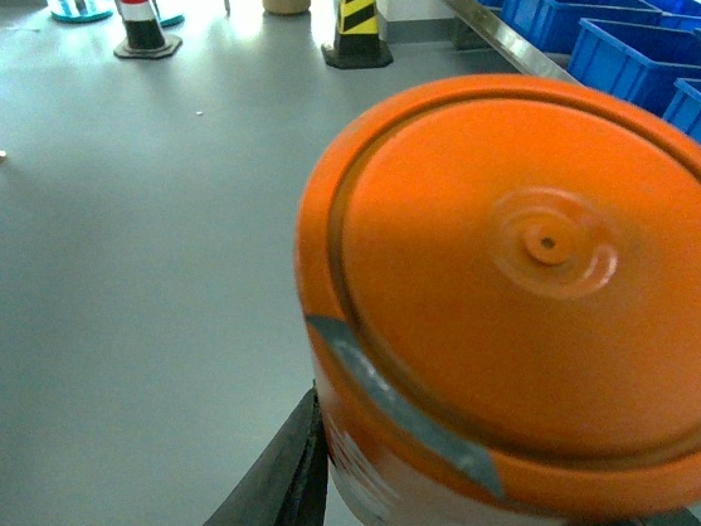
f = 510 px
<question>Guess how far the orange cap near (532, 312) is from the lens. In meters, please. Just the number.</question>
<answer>0.071</answer>
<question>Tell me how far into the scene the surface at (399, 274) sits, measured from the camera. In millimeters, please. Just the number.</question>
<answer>74</answer>
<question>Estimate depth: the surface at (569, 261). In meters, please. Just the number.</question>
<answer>0.072</answer>
